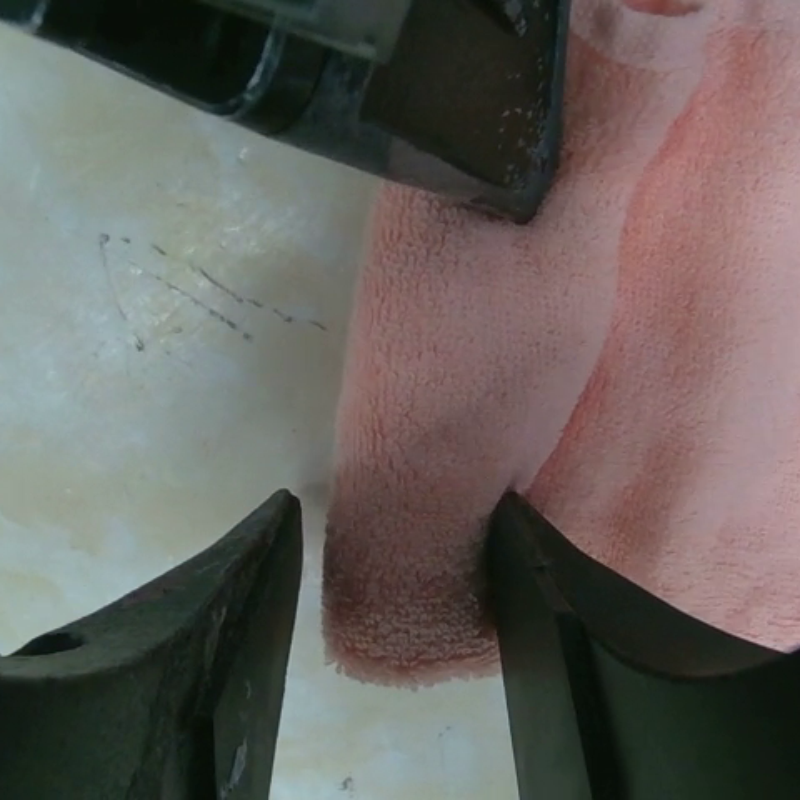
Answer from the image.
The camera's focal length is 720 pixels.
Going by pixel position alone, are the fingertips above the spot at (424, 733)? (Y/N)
Y
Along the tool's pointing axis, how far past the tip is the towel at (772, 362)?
roughly 0.7in
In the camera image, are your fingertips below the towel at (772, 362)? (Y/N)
Y
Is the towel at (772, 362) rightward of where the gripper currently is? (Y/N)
Y
